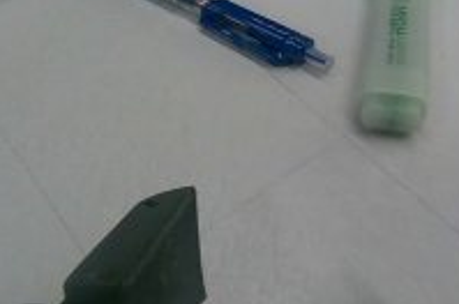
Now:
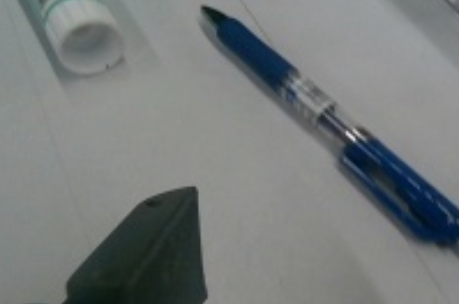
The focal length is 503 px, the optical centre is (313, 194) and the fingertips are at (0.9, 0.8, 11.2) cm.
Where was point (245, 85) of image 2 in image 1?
out of view
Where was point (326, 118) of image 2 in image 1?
out of view
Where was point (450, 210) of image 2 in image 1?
[293, 34]
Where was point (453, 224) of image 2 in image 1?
[297, 46]
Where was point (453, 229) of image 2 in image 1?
[298, 49]
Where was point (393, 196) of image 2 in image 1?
[246, 38]
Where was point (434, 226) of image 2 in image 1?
[283, 51]
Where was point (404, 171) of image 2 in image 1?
[250, 14]
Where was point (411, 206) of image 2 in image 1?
[262, 40]
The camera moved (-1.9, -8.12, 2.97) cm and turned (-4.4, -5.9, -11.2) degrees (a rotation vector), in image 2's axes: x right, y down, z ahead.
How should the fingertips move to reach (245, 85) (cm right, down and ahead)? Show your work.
In image 1: out of view, so can't triangulate
Depth ≈ 19.7 cm
Right of the camera = (x - centre x) · depth / focal length = (245 - 313) · 19.7 / 503 = -2.7 cm
Down from the camera = (y - centre y) · depth / focal length = (85 - 194) · 19.7 / 503 = -4.3 cm
From the fingertips = (right, down, depth) - fingertips = (-2.7, -4.3, 19.7) - (0.9, 0.8, 11.2) = (-3.6, -5.1, 8.5) cm
Between the fingers? no
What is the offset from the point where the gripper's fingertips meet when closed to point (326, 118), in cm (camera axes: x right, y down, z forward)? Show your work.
In image 1: out of view, so can't triangulate
Depth ≈ 17.7 cm
Right of the camera = (x - centre x) · depth / focal length = (326 - 313) · 17.7 / 503 = 0.5 cm
Down from the camera = (y - centre y) · depth / focal length = (118 - 194) · 17.7 / 503 = -2.7 cm
From the fingertips = (right, down, depth) - fingertips = (0.5, -2.7, 17.7) - (0.9, 0.8, 11.2) = (-0.4, -3.5, 6.5) cm
Between the fingers? no
